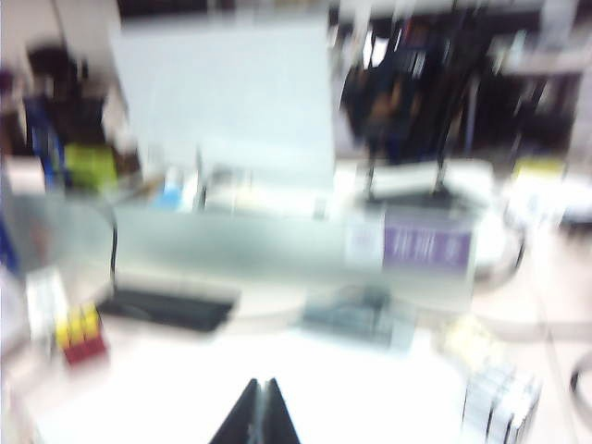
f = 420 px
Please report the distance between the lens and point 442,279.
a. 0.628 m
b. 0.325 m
a. 0.628 m
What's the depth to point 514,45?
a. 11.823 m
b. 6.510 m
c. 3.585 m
c. 3.585 m
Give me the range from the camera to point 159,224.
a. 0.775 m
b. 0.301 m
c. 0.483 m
a. 0.775 m
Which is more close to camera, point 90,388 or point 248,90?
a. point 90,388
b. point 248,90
a. point 90,388
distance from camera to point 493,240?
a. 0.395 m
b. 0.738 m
b. 0.738 m
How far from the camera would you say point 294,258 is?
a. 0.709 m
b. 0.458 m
a. 0.709 m
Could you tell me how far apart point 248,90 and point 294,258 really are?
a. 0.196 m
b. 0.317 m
b. 0.317 m
